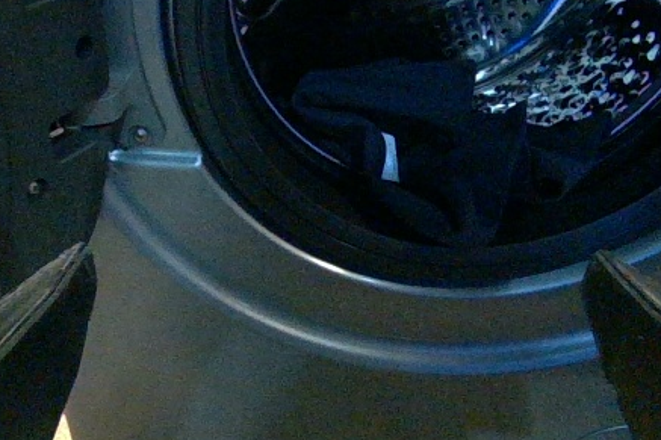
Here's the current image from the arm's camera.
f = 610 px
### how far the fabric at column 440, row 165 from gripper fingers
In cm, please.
I'd put it at 36.3cm.

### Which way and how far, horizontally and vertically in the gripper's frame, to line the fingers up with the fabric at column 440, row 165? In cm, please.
Move 11.1cm right and 16.4cm down.

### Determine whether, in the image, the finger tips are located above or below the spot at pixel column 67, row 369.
The finger tips appear above the spot at pixel column 67, row 369 in the image.

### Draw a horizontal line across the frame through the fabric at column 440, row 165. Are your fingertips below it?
Yes.

